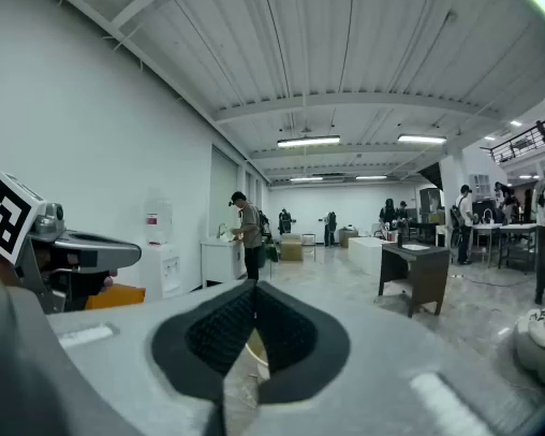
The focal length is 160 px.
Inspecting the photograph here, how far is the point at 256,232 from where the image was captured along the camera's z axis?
7.729 ft

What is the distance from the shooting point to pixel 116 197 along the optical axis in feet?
3.420

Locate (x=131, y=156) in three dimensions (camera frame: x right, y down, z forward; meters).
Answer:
(-1.349, -0.569, 1.148)

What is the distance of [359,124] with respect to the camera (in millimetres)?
2760

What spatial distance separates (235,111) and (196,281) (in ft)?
9.025

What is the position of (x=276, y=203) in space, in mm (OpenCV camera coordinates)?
(137, -504, 5645)

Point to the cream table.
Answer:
[256, 357]

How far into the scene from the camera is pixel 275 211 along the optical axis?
223.51 inches

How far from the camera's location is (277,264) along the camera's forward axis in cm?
407.4

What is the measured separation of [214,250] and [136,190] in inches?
54.33

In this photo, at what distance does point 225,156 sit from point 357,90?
2.867 metres

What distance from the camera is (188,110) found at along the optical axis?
187.9 centimetres

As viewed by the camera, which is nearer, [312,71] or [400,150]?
[312,71]

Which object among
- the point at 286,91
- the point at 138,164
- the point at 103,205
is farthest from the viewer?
the point at 286,91

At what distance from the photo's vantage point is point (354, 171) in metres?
4.899

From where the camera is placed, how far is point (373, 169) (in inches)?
188.41

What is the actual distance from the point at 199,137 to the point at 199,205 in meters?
1.092

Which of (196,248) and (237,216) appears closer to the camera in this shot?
(196,248)
